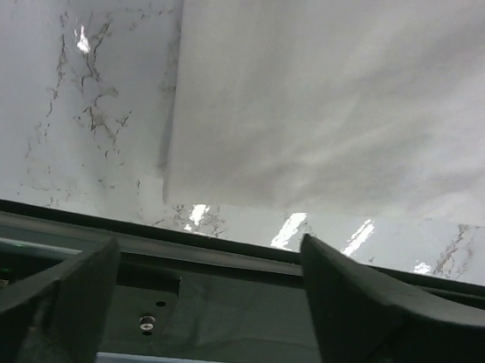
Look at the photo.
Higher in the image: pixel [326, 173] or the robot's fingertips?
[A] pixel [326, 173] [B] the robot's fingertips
[A] pixel [326, 173]
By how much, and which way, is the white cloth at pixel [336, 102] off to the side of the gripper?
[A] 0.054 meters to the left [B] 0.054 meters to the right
[B] 0.054 meters to the right
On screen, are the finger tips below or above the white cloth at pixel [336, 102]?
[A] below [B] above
[A] below
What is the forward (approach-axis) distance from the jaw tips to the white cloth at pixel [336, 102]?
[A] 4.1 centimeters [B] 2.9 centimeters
[A] 4.1 centimeters
